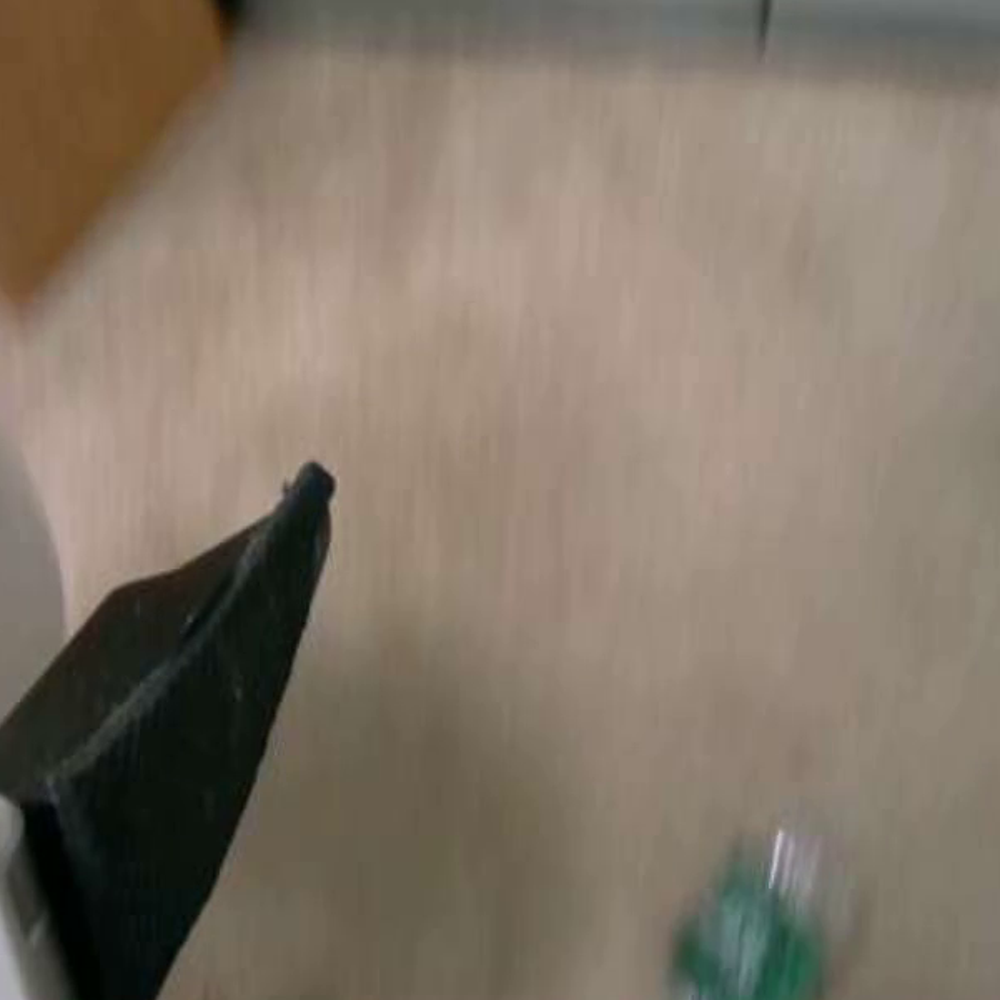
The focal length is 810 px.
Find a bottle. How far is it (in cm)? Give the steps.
Pixel: (747, 949)
Opposite edges: (678, 928), (830, 951)
Size in the image = sqrt((830 - 678)**2 + (951 - 928)**2) = 154 px
Physical size ~ 7.2 cm
Depth = focal length * physical size / size in the image = 810 * 7.2 / 154 = 37.9 cm
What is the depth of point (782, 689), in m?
0.446
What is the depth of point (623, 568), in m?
0.488
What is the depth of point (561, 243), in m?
0.625
